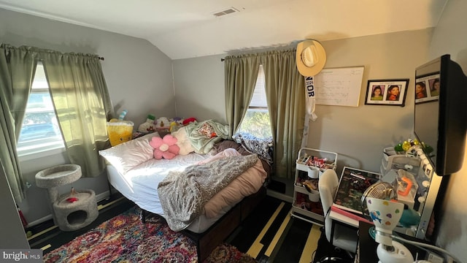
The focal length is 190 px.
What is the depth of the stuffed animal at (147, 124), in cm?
314.8
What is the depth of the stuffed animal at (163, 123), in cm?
324.8
